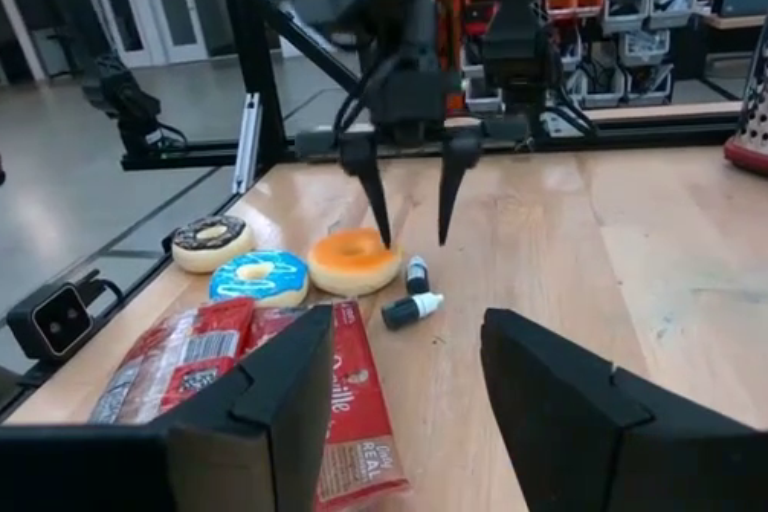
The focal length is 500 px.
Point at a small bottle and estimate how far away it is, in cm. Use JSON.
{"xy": [411, 307], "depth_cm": 36.6}
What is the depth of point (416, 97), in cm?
33.4
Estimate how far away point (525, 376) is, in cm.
8.3
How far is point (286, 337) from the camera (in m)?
0.09
